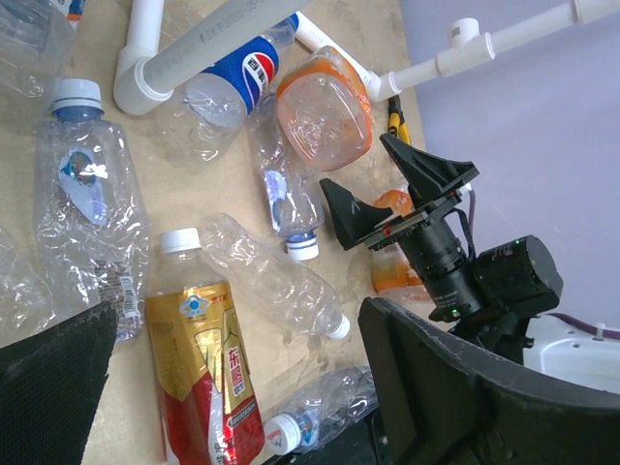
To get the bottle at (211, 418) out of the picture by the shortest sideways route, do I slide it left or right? left
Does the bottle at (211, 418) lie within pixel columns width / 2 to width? no
